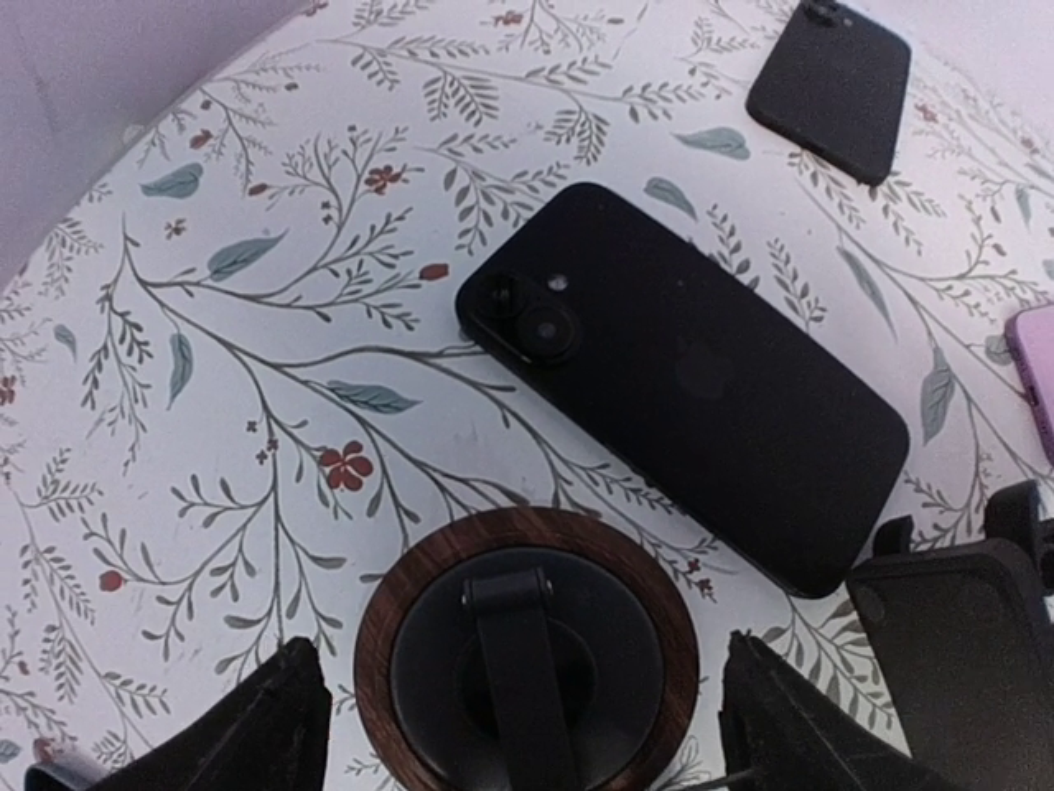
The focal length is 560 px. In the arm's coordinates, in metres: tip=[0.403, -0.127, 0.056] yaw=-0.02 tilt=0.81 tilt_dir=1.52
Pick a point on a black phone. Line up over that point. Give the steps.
Black phone: pixel (682, 371)
Spot straight below the gripper: (520, 659)
Gap right in the image: about 0.048 m
Gap up in the image: about 0.078 m
Image right, in the arm's axes = (cos(yaw), sin(yaw)) = (cos(-0.02), sin(-0.02)) = (1.000, -0.020)
Image up, in the arm's axes = (-sin(yaw), cos(yaw)) = (0.020, 1.000)
Move = gap right * image right + gap up * image up = 0.048 * (1.000, -0.020) + 0.078 * (0.020, 1.000) = (0.050, 0.077) m
Goal = tip + move = (0.403, -0.127) + (0.050, 0.077) = (0.453, -0.050) m
Length of the move = sqrt(0.050^2 + 0.077^2) = 0.092 m
Lined up already (within 0.02 m)? 0.092 >= 0.02, so no
